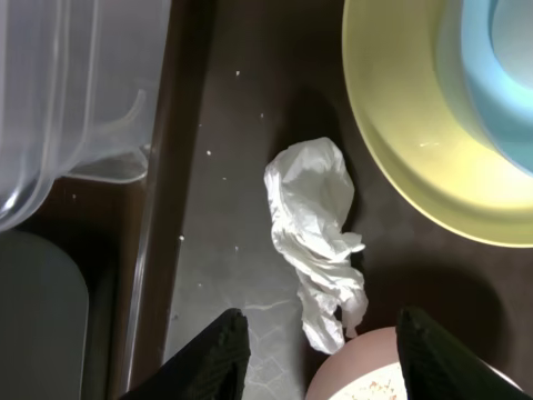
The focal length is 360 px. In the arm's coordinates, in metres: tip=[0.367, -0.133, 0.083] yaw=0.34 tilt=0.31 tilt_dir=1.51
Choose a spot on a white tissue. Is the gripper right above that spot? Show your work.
White tissue: pixel (308, 181)
Going straight down, the gripper lands at: (297, 247)
Error right in the image ≈ 0.004 m
Error up in the image ≈ 0.032 m
Image right, in the arm's axes = (cos(yaw), sin(yaw)) = (cos(0.34), sin(0.34)) = (0.943, 0.333)
Image up, in the arm's axes = (-sin(yaw), cos(yaw)) = (-0.333, 0.943)
Move = error right × image right + error up × image up = 0.004 × (0.943, 0.333) + 0.032 × (-0.333, 0.943) = (-0.007, 0.032) m
Goal = tip + move = (0.367, -0.133) + (-0.007, 0.032) = (0.360, -0.101) m
Distance to move = √((-0.007)² + 0.032²) = 0.033 m
Lined up (within 0.02 m)? 0.033 ≥ 0.02, so no
